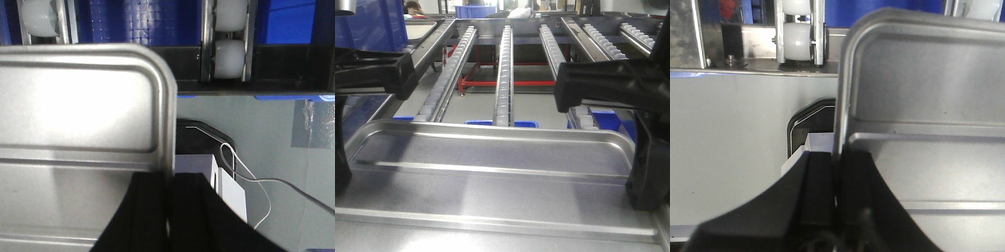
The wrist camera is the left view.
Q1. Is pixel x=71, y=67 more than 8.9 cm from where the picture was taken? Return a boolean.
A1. true

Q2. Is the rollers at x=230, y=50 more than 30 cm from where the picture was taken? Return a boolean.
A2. false

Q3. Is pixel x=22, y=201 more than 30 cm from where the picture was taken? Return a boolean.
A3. false

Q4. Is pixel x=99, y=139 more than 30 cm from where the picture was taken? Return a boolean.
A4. false

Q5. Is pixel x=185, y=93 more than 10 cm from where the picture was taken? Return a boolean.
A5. true

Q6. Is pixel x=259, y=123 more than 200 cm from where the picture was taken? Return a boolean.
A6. false

